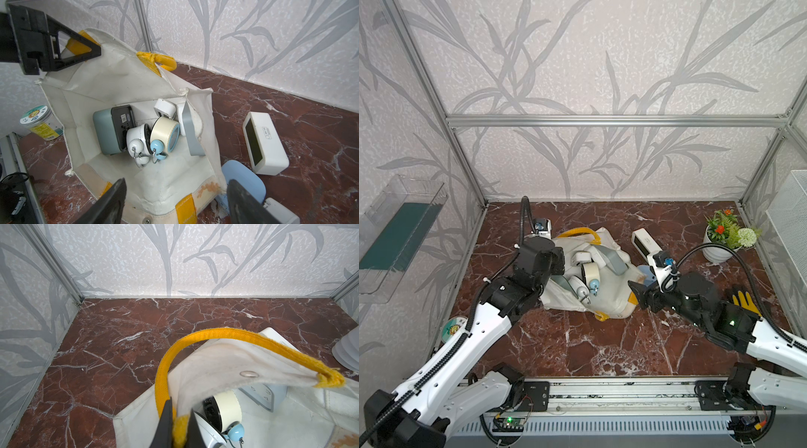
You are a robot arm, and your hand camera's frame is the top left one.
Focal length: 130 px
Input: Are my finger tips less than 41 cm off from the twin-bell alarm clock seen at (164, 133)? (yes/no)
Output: yes
